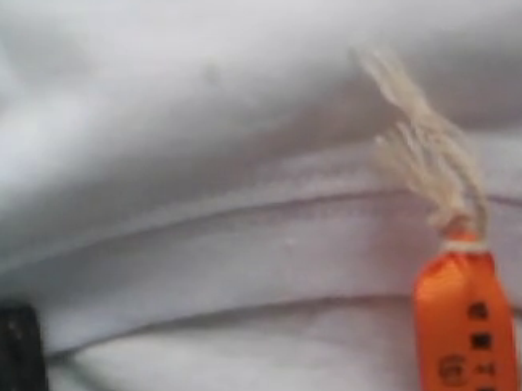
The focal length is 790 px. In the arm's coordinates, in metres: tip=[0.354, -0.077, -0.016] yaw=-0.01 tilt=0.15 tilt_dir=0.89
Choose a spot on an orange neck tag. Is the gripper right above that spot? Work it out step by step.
Orange neck tag: at (471, 382)
Going straight down, the gripper lands at: (350, 342)
Offset right in the picture: about 0.016 m
Offset up in the picture: about 0.000 m
Picture right, in the arm's axes = (cos(yaw), sin(yaw)) = (cos(-0.01), sin(-0.01)) = (1.000, -0.010)
Picture up, in the arm's axes = (-sin(yaw), cos(yaw)) = (0.010, 1.000)
Move = offset right * picture right + offset up * picture up = 0.016 * (1.000, -0.010) + 0.000 * (0.010, 1.000) = (0.016, 0.000) m
New position = tip + move = (0.354, -0.077) + (0.016, 0.000) = (0.370, -0.077) m
Distance to move = sqrt(0.016^2 + 0.000^2) = 0.016 m
Lined up (within 0.02 m)? 0.016 < 0.02, so yes
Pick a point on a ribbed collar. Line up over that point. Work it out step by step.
Ribbed collar: at (236, 282)
Going straight down, the gripper lands at: (350, 342)
Offset right in the picture: about -0.018 m
Offset up in the picture: about 0.010 m
Picture right, in the arm's axes = (cos(yaw), sin(yaw)) = (cos(-0.01), sin(-0.01)) = (1.000, -0.010)
Picture up, in the arm's axes = (-sin(yaw), cos(yaw)) = (0.010, 1.000)
Move = offset right * picture right + offset up * picture up = -0.018 * (1.000, -0.010) + 0.010 * (0.010, 1.000) = (-0.018, 0.010) m
New position = tip + move = (0.354, -0.077) + (-0.018, 0.010) = (0.336, -0.067) m
Distance to move = sqrt((-0.018)^2 + 0.010^2) = 0.021 m
Lined up already (within 0.02 m)? 0.021 >= 0.02, so no
